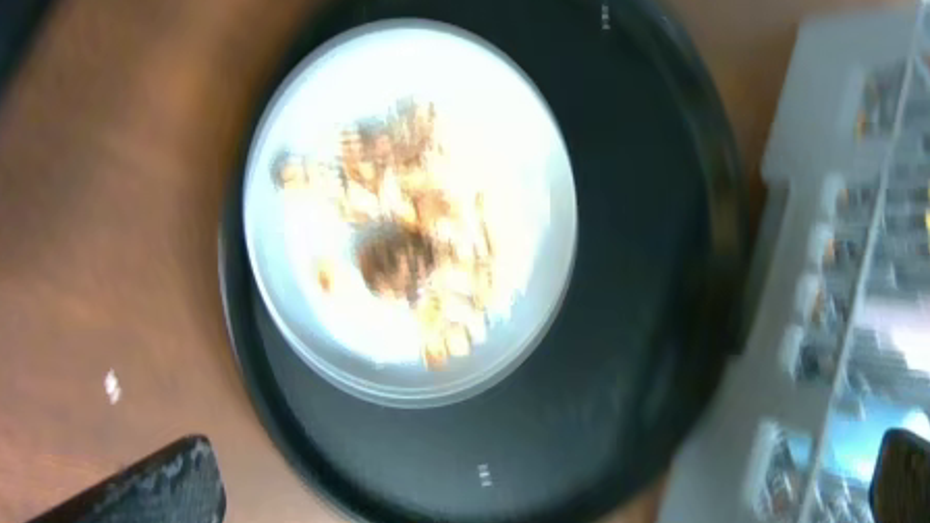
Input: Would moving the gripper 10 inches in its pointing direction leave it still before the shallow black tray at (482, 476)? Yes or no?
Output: no
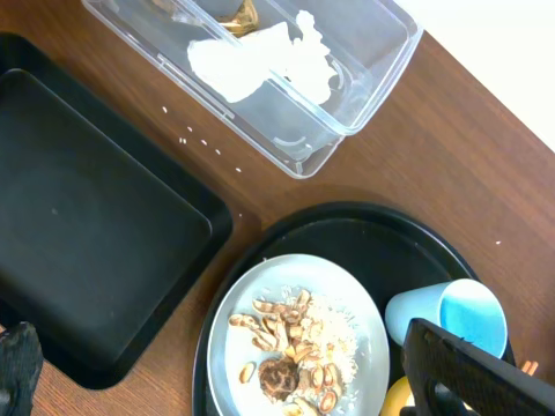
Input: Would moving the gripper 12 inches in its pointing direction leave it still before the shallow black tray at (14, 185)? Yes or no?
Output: no
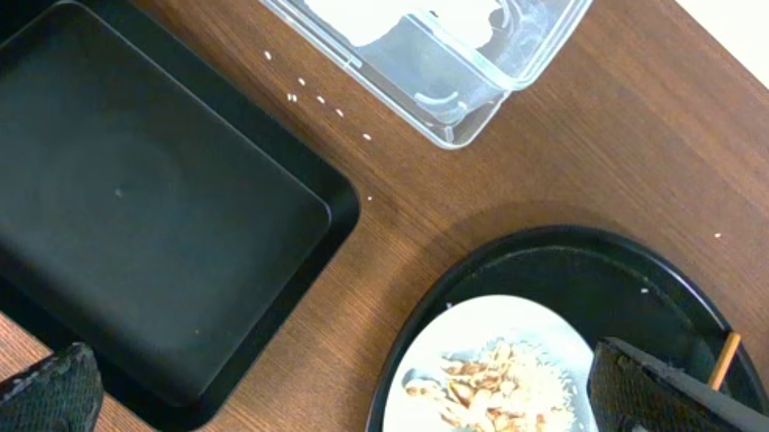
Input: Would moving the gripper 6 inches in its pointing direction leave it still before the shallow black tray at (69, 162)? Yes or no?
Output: yes
